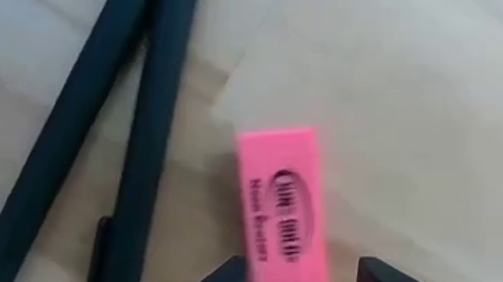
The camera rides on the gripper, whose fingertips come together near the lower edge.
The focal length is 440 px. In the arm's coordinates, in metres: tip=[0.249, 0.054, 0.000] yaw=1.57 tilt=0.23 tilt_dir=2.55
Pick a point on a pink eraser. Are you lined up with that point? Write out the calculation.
Pink eraser: pixel (281, 215)
Where the gripper would land: (301, 265)
Gap right in the picture ≈ -0.006 m
Gap up in the picture ≈ 0.014 m
Picture right, in the arm's axes = (cos(yaw), sin(yaw)) = (cos(1.57), sin(1.57)) = (0.001, 1.000)
Picture up, in the arm's axes = (-sin(yaw), cos(yaw)) = (-1.000, 0.001)
Move = gap right × picture right + gap up × picture up = -0.006 × (0.001, 1.000) + 0.014 × (-1.000, 0.001) = (-0.014, -0.006) m
Target = tip + move = (0.249, 0.054) + (-0.014, -0.006) = (0.235, 0.048) m
Distance to move = √((-0.014)² + (-0.006)²) = 0.015 m
Lined up (within 0.02 m)? 0.015 < 0.02, so yes
